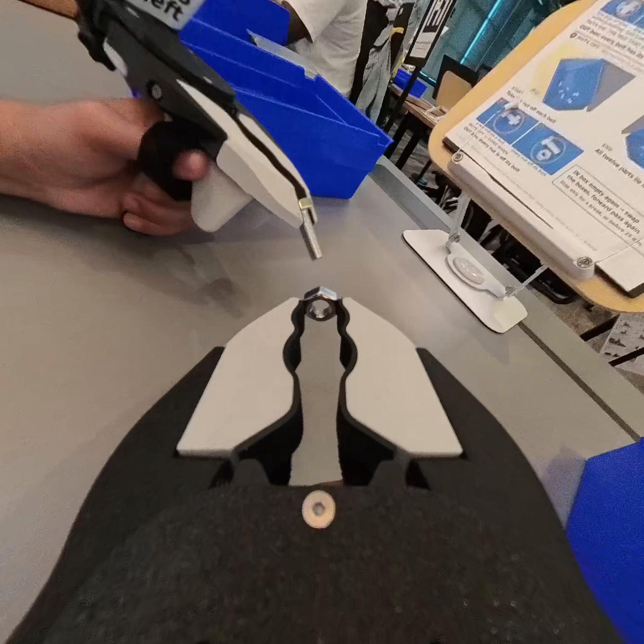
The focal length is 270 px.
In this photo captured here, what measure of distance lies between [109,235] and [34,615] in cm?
24.9

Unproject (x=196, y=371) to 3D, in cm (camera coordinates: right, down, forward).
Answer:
(-3.9, 1.5, 8.4)

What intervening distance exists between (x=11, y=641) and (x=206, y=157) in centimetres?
18.1

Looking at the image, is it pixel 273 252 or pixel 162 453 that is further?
pixel 273 252

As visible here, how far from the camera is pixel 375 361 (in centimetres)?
8.9

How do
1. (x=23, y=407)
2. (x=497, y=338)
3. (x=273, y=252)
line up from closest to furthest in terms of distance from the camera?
(x=23, y=407)
(x=273, y=252)
(x=497, y=338)

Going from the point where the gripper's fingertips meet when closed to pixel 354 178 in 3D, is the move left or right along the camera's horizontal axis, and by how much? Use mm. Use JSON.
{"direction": "right", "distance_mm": 52}

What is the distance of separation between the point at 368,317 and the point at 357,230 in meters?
0.33

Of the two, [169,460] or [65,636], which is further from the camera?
[169,460]

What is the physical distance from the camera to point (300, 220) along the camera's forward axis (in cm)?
16.2

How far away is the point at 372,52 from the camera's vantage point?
1.17 meters

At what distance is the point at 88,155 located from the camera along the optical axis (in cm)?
16.5

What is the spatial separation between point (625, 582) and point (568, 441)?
0.18 m

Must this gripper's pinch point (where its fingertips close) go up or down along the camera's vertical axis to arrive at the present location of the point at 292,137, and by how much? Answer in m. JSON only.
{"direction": "up", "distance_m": 0.202}

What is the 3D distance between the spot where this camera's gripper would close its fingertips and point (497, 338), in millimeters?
348

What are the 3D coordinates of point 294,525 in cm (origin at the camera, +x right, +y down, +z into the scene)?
(-0.5, 3.5, 4.7)

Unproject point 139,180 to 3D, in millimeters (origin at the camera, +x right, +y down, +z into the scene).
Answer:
(-126, -98, 186)

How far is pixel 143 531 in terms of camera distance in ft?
0.15

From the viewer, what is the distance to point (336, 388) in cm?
22.2

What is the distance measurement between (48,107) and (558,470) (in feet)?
1.63

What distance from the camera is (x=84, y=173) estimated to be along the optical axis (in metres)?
0.17

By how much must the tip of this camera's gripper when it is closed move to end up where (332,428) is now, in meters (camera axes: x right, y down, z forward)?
(0.008, 0.088, 0.056)

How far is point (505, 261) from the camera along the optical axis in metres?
1.70

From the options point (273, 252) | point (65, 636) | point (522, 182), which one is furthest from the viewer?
point (522, 182)

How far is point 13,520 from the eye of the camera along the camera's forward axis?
11.4 cm

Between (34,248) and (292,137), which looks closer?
(34,248)

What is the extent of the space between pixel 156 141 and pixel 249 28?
2.814 feet
